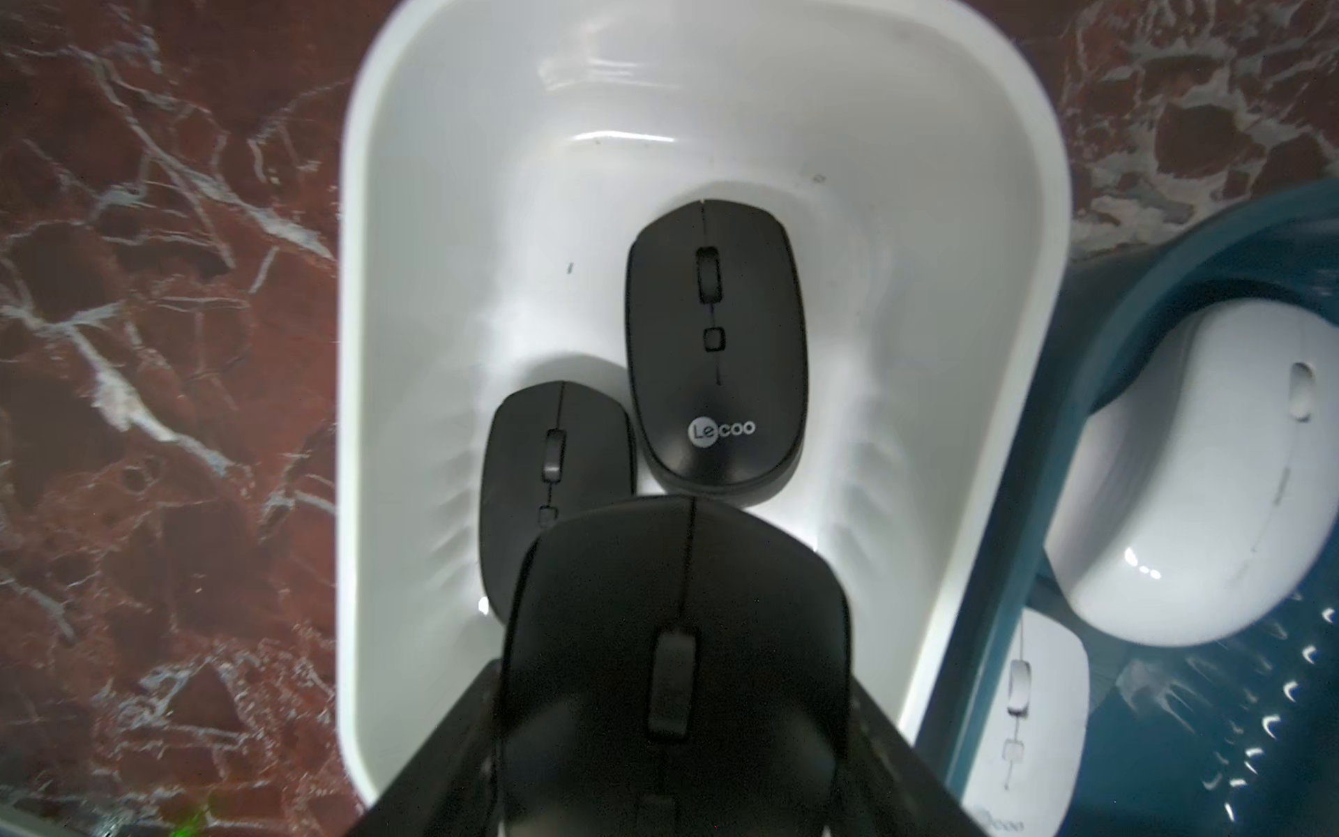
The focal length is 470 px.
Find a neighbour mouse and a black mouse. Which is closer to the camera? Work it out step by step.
Neighbour mouse: at (671, 722), depth ≈ 7.0 cm
Black mouse: at (718, 358), depth ≈ 14.6 cm
Compare the depths: 7.0 < 14.6
Closer: neighbour mouse
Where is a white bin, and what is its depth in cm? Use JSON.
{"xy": [541, 120], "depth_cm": 15.4}
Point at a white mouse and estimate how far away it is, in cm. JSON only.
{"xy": [1197, 510], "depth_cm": 14.0}
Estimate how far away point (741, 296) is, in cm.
14.5
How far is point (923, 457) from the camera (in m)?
0.14
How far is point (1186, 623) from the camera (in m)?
0.15
